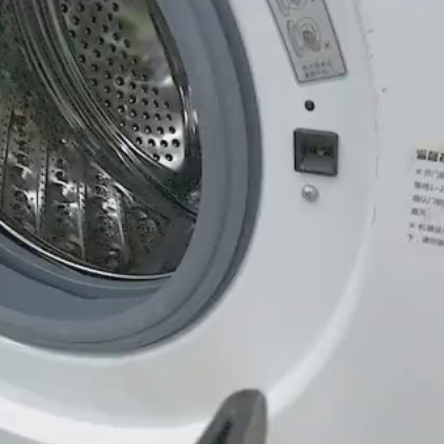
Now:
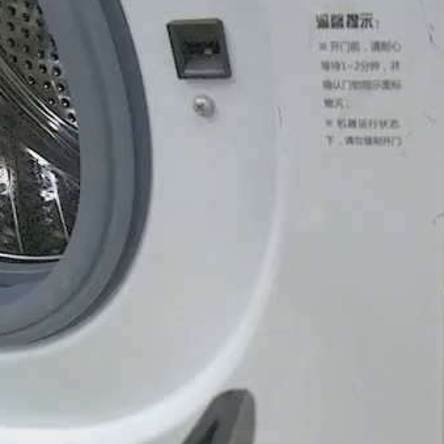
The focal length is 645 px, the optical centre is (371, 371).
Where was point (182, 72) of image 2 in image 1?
[298, 166]
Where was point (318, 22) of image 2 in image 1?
[418, 155]
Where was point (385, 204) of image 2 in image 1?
out of view
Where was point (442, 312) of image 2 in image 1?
out of view
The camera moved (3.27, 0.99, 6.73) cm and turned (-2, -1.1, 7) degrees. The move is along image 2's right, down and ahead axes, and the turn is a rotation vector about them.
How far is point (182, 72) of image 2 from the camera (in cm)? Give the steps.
Match in image 1: (298, 166)
Lens distortion: small
Without the rotation = (298, 166) rotated by (2, 1.1, -7) degrees = (284, 151)
Disparity in x = 284 - 182 = 102 px
Pixels from centre = 284 - 371 = -87 px
Depth = (focal length * move right - pixels from centre * move ahead) / disparity = (645 * 3.27 - (-87) * 6.73) / 102 = (2109.15 - (-585.51)) / 102 = 2694.66 / 102 = 26.4 cm
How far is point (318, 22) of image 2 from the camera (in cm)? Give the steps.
Match in image 1: (418, 155)
Lens distortion: small
Without the rotation = (418, 155) rotated by (2, 1.1, -7) degrees = (403, 124)
Disparity in y = 124 - 22 = 102 px
Pixels from centre = 124 - 371 = -247 px
Depth = (focal length * move down - pixels from centre * move ahead) / disparity = (645 * 0.99 - (-247) * 6.73) / 102 = (638.55 - (-1662.31)) / 102 = 2300.86 / 102 = 22.6 cm
